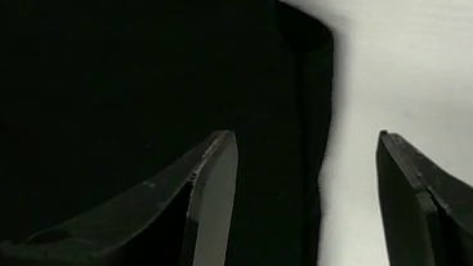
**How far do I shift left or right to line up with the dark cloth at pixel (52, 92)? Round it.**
Maybe 16 cm to the left.

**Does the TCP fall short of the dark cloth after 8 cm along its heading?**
Yes.

